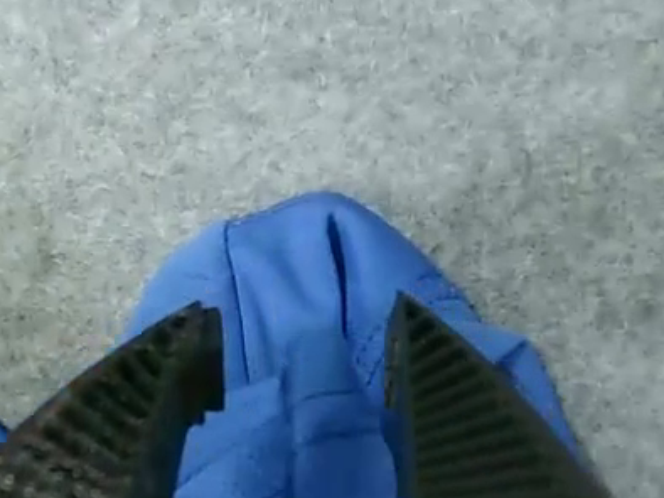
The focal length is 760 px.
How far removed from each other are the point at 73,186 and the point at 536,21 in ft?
0.374

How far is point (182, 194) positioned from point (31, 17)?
59mm

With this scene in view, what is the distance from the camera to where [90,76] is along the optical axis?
0.185m

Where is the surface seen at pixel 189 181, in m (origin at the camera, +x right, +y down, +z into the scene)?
(-0.034, -0.016, 0.182)

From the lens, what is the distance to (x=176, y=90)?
18.4cm

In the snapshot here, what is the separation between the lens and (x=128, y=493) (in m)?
0.089

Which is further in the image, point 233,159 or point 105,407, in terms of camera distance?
point 233,159

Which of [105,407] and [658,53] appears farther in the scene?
[658,53]

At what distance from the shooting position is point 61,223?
18.3cm

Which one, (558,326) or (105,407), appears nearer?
(105,407)

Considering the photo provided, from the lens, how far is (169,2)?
18.4cm

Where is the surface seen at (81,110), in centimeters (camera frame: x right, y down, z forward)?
(-6.2, -3.4, 18.5)

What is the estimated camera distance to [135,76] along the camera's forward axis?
7.26 inches

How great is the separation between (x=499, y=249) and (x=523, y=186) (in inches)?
0.57

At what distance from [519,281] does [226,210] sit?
0.225 ft

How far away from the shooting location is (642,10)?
6.58 inches

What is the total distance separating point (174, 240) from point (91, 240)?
2.1 centimetres

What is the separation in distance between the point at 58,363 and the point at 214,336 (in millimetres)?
72

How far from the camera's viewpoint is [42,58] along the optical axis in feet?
0.603

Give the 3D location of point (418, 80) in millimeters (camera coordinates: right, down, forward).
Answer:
(19, -38, 171)

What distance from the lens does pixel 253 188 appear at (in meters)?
0.179
